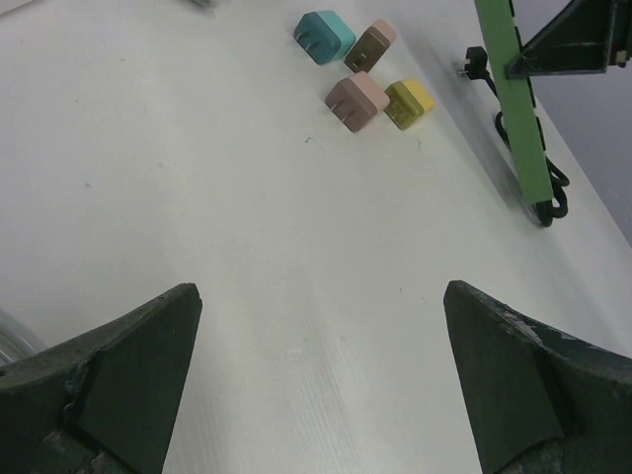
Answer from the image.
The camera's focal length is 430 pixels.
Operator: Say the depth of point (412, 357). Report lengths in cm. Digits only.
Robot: 29.0
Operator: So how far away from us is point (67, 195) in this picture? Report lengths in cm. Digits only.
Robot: 22.2
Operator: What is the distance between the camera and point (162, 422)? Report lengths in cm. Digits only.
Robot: 11.6
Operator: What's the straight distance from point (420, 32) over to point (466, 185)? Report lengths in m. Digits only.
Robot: 0.247
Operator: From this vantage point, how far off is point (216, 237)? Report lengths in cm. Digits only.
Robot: 25.6
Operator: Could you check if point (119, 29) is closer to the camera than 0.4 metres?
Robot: Yes
